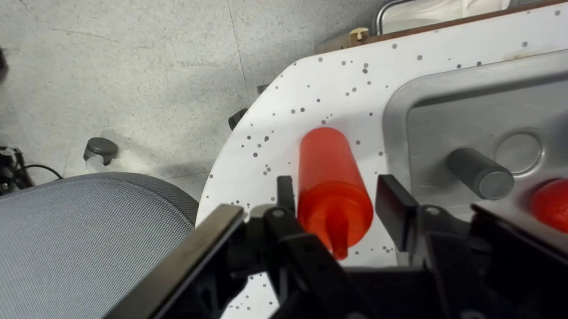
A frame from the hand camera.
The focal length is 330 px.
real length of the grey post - 2 in
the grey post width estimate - 1 in
